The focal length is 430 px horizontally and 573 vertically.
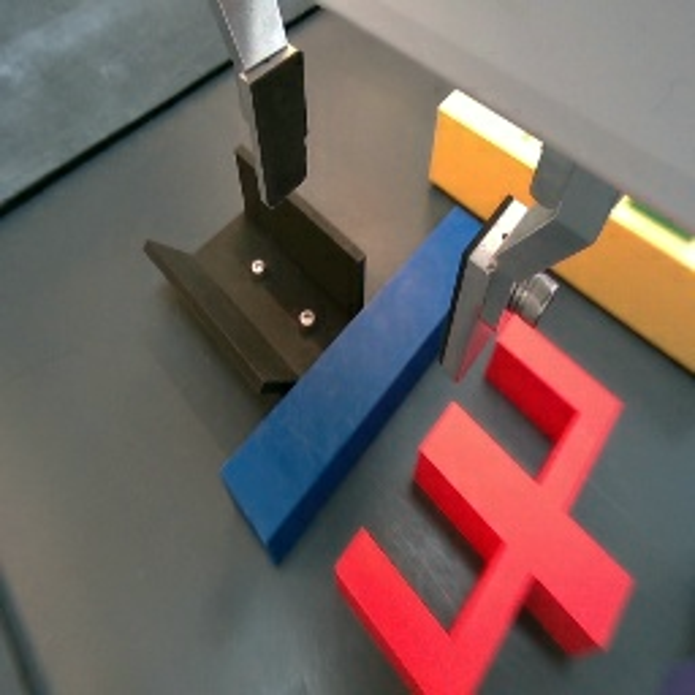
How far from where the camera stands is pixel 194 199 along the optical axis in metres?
0.349

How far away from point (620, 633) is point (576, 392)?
91mm

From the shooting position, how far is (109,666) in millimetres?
205

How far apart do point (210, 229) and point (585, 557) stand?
0.964 feet

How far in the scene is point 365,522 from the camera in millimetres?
233

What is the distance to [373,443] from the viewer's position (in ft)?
0.831

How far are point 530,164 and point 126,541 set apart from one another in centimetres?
30.2

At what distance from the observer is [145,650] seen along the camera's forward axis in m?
0.208

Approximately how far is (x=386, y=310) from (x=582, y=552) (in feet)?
0.439

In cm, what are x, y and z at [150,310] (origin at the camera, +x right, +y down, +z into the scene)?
(-13.4, -1.9, 29.9)

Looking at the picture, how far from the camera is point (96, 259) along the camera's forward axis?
32.2cm

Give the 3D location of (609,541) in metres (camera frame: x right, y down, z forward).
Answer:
(0.145, 0.079, 0.226)

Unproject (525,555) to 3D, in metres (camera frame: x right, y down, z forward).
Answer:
(0.086, 0.073, 0.195)

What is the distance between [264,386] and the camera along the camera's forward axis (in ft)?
0.760

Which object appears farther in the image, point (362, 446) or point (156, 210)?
point (156, 210)

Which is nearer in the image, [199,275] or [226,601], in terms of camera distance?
[226,601]

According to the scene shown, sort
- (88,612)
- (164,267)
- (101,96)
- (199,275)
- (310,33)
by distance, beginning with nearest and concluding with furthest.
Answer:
(88,612), (164,267), (199,275), (101,96), (310,33)

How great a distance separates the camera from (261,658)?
205 millimetres

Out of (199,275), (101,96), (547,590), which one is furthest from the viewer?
(101,96)

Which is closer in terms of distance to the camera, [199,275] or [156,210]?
[199,275]

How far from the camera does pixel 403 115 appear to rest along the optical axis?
1.289 feet

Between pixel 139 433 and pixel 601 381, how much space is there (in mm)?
291

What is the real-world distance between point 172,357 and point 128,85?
0.227 m
